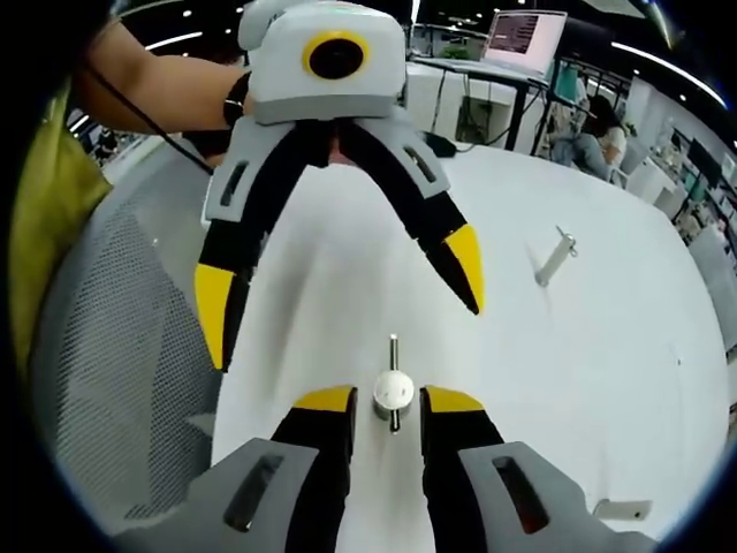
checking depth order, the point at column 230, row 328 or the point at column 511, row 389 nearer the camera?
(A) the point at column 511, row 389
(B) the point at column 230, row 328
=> (B) the point at column 230, row 328
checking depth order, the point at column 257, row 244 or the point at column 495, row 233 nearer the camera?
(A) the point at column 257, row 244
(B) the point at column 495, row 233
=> (A) the point at column 257, row 244
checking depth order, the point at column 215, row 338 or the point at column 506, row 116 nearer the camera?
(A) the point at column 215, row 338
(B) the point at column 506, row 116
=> (A) the point at column 215, row 338
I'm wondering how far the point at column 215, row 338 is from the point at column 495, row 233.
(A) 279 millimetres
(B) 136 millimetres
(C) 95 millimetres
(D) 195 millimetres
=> (A) 279 millimetres
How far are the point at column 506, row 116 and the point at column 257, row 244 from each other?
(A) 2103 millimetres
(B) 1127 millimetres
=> (A) 2103 millimetres
